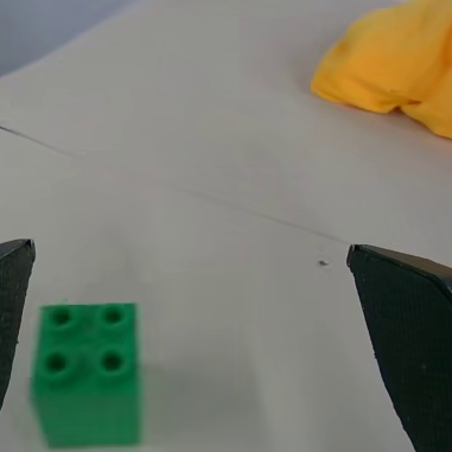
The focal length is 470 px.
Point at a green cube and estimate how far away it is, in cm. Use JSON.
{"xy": [84, 382], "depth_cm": 12.7}
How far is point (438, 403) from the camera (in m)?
0.071
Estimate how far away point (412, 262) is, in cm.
8.4
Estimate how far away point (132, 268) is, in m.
0.209
